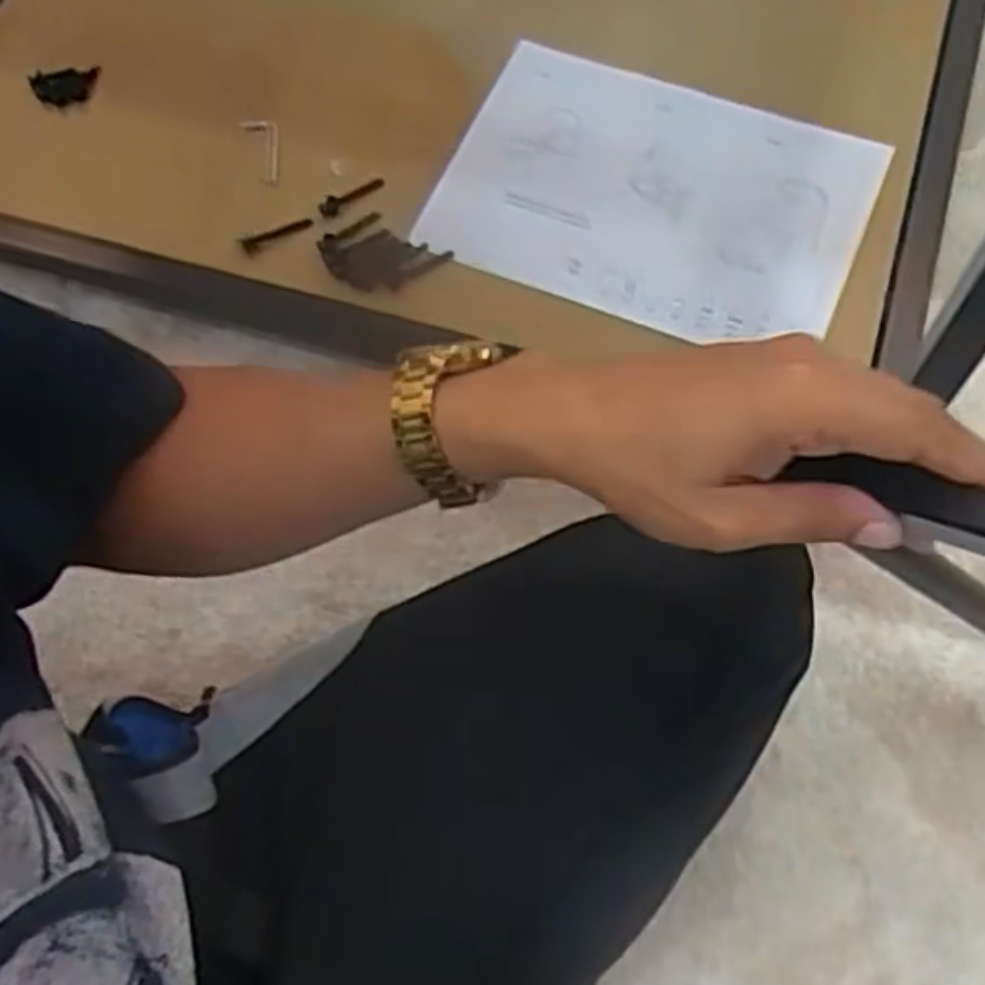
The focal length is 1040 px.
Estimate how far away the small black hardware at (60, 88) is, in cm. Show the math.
Endpoints: (28, 83), (100, 72)
Physical size: about 5.7 cm
Apparent size = sqrt((100 - 28)^2 + (83 - 72)^2) = 73 px
Distance = focal length * physical size / apparent size = 1040 * 5.7 / 73 = 81.2 cm
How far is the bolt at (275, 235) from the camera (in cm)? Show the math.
Endpoints: (242, 250), (309, 217)
Physical size: about 5.3 cm
Apparent size = sqrt((309 - 242)^2 + (250 - 217)^2) = 75 px
Distance = focal length * physical size / apparent size = 1040 * 5.3 / 75 = 73.5 cm
